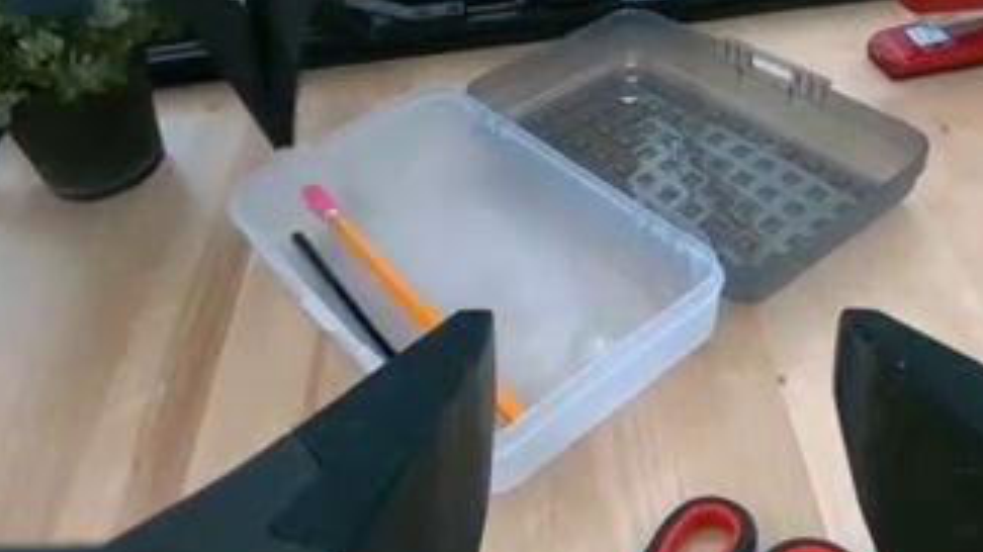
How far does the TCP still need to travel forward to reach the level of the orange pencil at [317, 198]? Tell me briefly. Approximately 14.0 inches.
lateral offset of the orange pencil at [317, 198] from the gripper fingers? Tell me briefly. Something like 5.4 inches to the left.
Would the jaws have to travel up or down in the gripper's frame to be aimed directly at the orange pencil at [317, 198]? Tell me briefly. Go down.
